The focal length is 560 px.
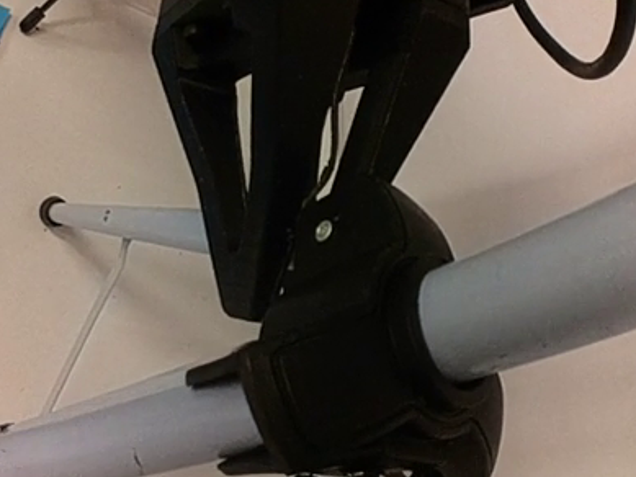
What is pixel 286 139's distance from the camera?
10.8 cm

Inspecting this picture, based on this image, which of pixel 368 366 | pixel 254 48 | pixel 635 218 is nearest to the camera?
pixel 635 218

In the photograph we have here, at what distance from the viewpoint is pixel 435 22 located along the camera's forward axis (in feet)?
0.375

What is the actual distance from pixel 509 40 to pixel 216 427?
0.533 meters

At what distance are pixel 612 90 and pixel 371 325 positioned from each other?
0.432 meters

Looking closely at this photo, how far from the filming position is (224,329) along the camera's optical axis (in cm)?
43.2

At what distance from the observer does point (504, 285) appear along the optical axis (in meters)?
0.071

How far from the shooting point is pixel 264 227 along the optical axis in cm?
11.6

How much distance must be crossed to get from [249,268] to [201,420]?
0.122 ft

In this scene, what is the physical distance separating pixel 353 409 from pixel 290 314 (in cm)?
2.2

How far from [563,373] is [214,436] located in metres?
0.345

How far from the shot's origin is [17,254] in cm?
33.1

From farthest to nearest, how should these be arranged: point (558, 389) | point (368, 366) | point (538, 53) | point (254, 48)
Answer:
1. point (538, 53)
2. point (558, 389)
3. point (254, 48)
4. point (368, 366)

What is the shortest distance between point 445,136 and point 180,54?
0.449 metres

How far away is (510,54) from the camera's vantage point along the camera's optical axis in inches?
20.25

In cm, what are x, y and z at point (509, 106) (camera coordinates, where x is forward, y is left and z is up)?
(49.5, -17.8, 12.3)

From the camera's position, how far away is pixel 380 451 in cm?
8.2

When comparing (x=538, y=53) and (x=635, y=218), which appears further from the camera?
(x=538, y=53)

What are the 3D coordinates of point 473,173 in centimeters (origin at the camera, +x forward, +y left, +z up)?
(50.2, -14.3, 5.9)

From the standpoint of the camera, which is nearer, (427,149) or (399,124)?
(399,124)

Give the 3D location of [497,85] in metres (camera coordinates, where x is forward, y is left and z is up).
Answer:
(0.516, -0.175, 0.150)

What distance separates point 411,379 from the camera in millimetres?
79

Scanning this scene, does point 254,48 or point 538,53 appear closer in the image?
point 254,48
